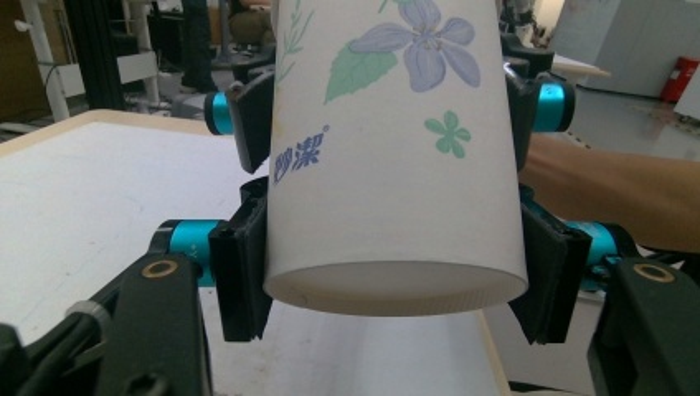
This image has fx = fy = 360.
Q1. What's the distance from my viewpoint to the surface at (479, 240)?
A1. Approximately 6 cm.

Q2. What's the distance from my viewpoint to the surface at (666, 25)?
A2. Approximately 379 cm.

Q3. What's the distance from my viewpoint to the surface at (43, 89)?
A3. Approximately 210 cm.

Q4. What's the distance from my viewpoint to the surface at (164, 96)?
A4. Approximately 266 cm.

